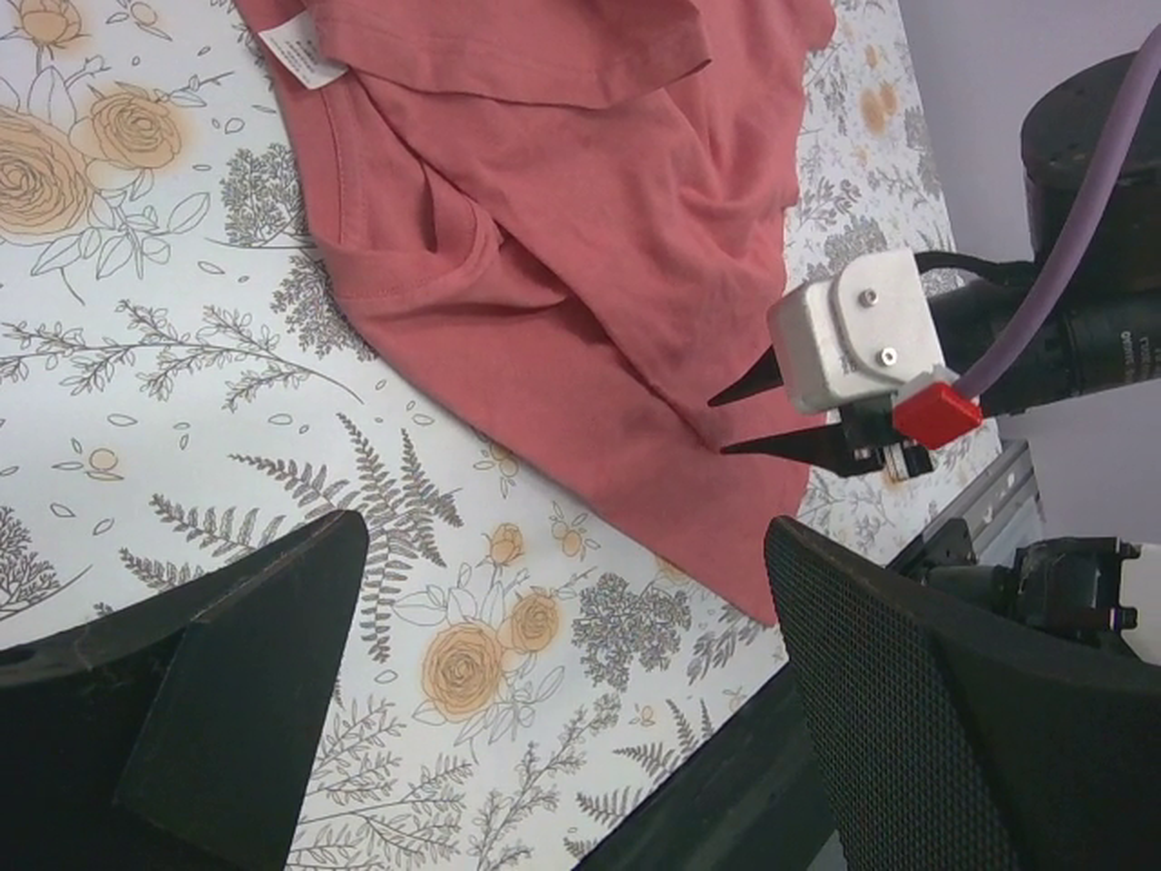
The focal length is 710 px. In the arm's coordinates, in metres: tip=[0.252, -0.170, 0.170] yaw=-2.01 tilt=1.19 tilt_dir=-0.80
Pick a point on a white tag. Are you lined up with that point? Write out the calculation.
White tag: at (292, 40)
Going straight down, the gripper lands at: (295, 543)
Offset right in the image ~ -0.019 m
Offset up in the image ~ 0.192 m
Image right, in the arm's axes = (cos(yaw), sin(yaw)) = (cos(-2.01), sin(-2.01)) = (-0.425, -0.905)
Image up, in the arm's axes = (-sin(yaw), cos(yaw)) = (0.905, -0.425)
Move = offset right * image right + offset up * image up = -0.019 * (-0.425, -0.905) + 0.192 * (0.905, -0.425) = (0.182, -0.064) m
Target = tip + move = (0.252, -0.170) + (0.182, -0.064) = (0.434, -0.234) m
Length of the move = sqrt(0.182**2 + (-0.064)**2) = 0.193 m
Lined up (within 0.02 m)? 0.193 >= 0.02, so no
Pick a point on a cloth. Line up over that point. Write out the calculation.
Cloth: at (550, 191)
Going straight down, the gripper lands at: (295, 543)
Offset right in the image ~ 0.099 m
Offset up in the image ~ 0.166 m
Image right, in the arm's axes = (cos(yaw), sin(yaw)) = (cos(-2.01), sin(-2.01)) = (-0.425, -0.905)
Image up, in the arm's axes = (-sin(yaw), cos(yaw)) = (0.905, -0.425)
Move = offset right * image right + offset up * image up = 0.099 * (-0.425, -0.905) + 0.166 * (0.905, -0.425) = (0.108, -0.160) m
Target = tip + move = (0.252, -0.170) + (0.108, -0.160) = (0.360, -0.330) m
Length of the move = sqrt(0.108**2 + (-0.160)**2) = 0.193 m
Already lined up (within 0.02 m)? 0.193 >= 0.02, so no
